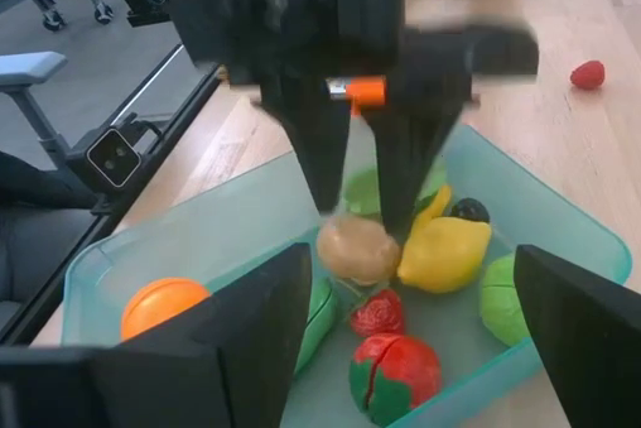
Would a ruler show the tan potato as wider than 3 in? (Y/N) N
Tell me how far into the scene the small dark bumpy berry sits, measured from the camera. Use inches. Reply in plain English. From the lens, the small dark bumpy berry is about 11 in away.
